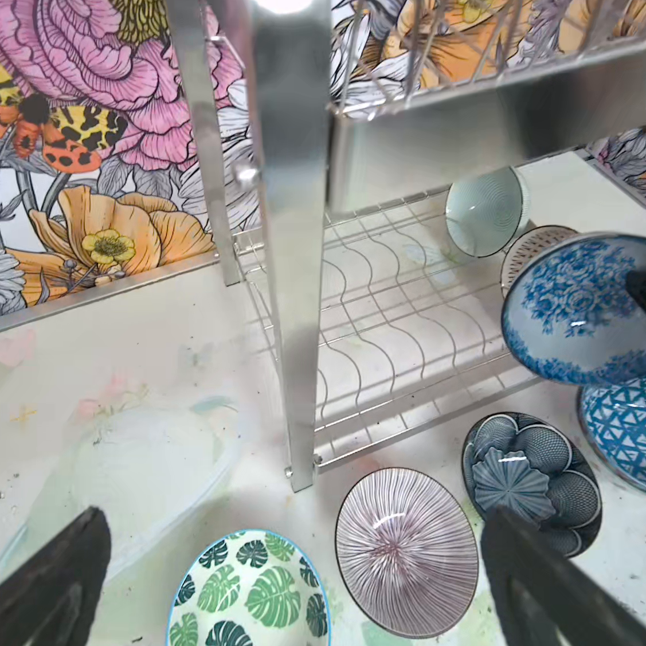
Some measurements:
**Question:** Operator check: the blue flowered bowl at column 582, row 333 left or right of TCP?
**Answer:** Right.

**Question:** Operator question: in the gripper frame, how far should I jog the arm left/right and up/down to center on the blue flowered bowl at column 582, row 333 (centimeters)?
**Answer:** Right: 23.1 centimeters and down: 6.5 centimeters.

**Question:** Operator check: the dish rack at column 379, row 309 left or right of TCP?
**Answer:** Right.

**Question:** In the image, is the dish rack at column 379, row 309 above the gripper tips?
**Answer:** Yes.

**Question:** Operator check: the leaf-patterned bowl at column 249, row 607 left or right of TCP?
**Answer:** Left.

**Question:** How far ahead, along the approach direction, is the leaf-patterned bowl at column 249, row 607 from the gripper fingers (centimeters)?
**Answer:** ~13.1 centimeters.

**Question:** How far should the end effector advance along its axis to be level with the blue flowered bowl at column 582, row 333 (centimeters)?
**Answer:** ~20.6 centimeters.

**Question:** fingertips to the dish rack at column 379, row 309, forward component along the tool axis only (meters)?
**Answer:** ~0.390 meters.

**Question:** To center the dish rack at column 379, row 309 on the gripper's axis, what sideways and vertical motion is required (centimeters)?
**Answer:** Right: 11.1 centimeters and down: 13.4 centimeters.

